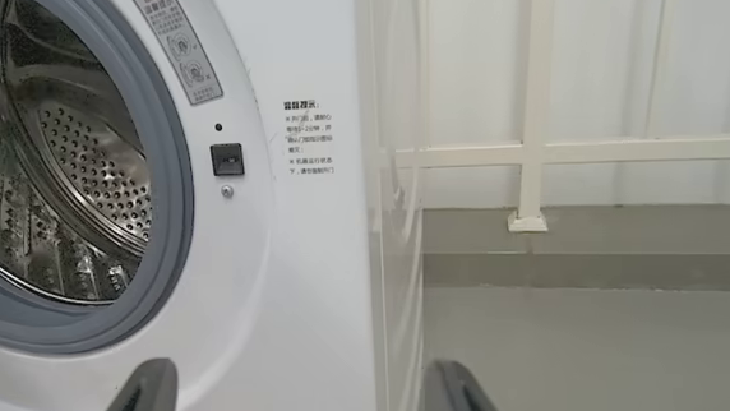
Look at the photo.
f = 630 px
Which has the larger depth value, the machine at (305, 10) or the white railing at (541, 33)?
The white railing
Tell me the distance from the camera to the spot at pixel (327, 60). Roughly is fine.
Around 0.4 m
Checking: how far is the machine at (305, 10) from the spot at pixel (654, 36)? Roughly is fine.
Around 1.2 m
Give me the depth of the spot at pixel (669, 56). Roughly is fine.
Around 1.4 m
